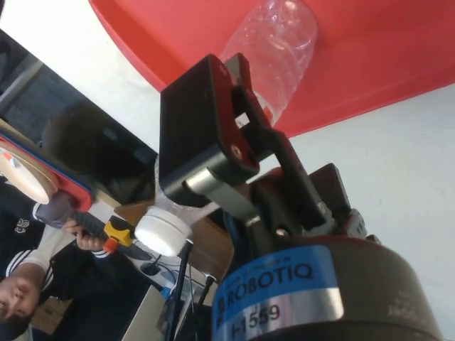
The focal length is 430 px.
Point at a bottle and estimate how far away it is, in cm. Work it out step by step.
Position in the image: (281, 49)
Opposite edges: (236, 30), (303, 74)
Size in the image = sqrt((303 - 236)^2 + (74 - 30)^2) = 80 px
Actual size: about 6.4 cm
Depth = focal length * actual size / size in the image = 430 * 6.4 / 80 = 34.4 cm
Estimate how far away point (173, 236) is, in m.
0.272
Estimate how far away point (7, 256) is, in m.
1.721
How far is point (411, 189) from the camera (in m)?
0.499
